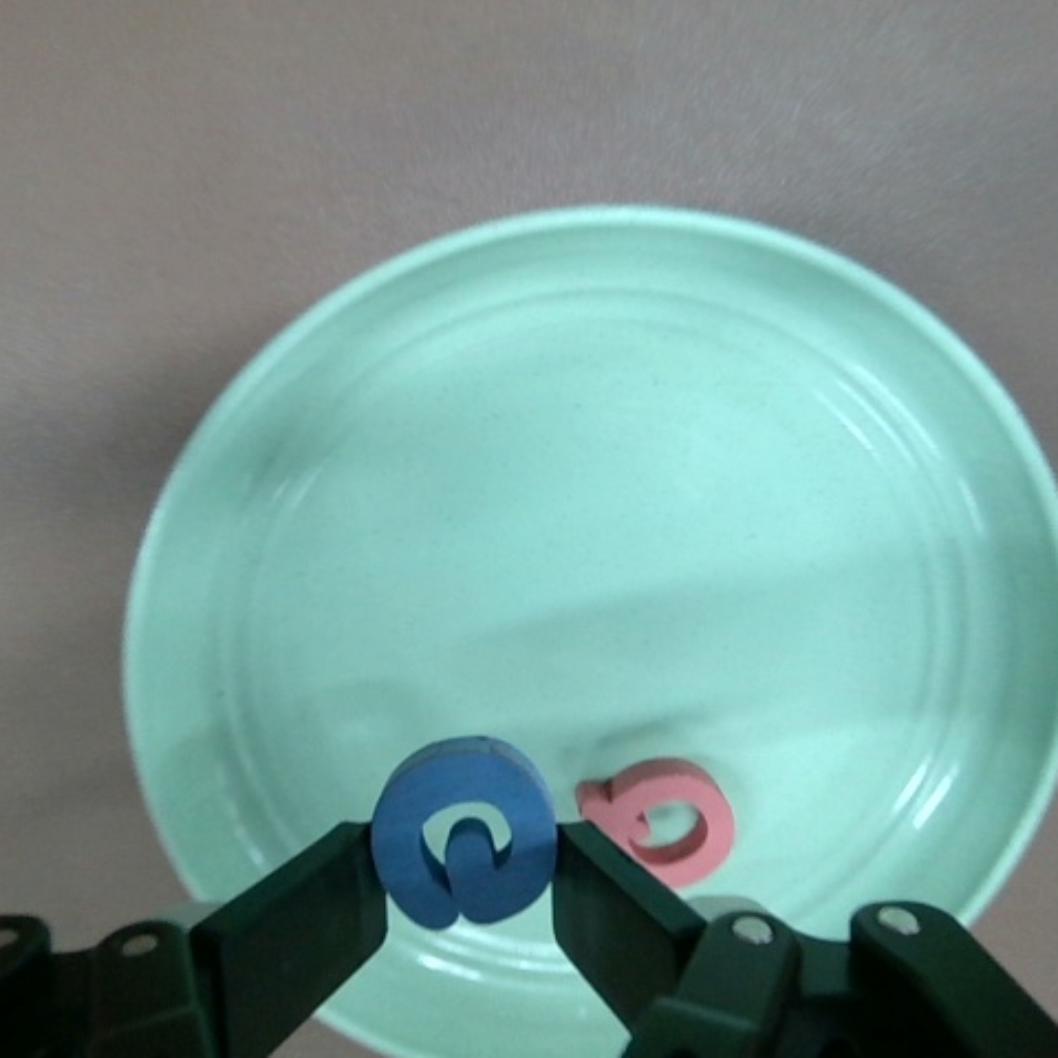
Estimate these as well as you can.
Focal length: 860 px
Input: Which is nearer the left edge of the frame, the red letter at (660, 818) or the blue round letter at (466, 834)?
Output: The blue round letter.
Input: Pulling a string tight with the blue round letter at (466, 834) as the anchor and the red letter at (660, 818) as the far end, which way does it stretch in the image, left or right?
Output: Right.
